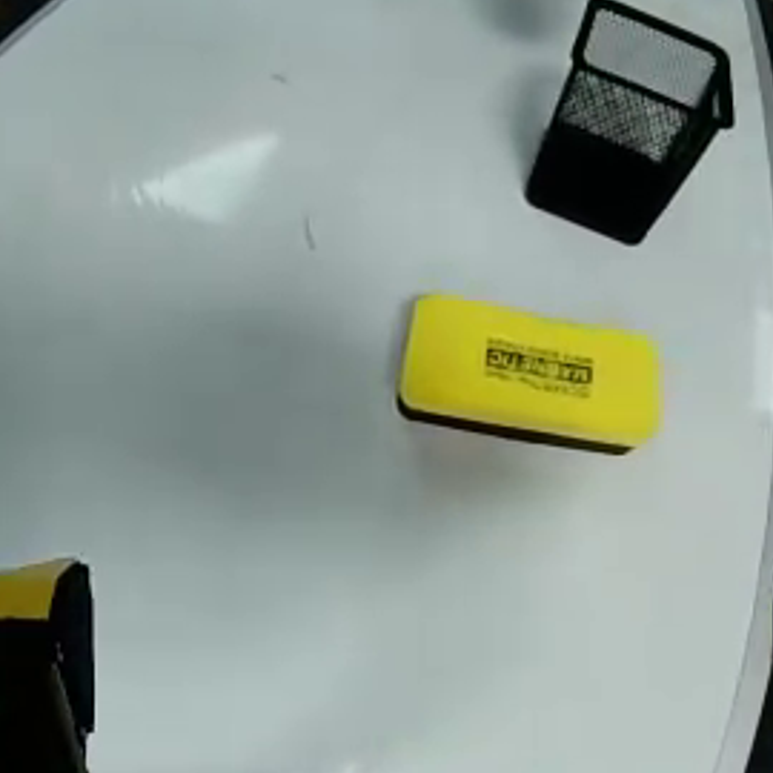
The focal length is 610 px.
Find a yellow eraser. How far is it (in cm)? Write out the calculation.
Position in the image: (490, 370)
Endpoints: (521, 437), (545, 319)
Size in pixels = √((545 - 521)² + (437 - 319)²) = 120 px
Real size ≈ 5.1 cm
Distance from the camera = focal length · real size / size in pixels = 610 · 5.1 / 120 = 25.9 cm
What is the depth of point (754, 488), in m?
0.258
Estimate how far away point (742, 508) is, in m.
0.252
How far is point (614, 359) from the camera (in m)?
0.251
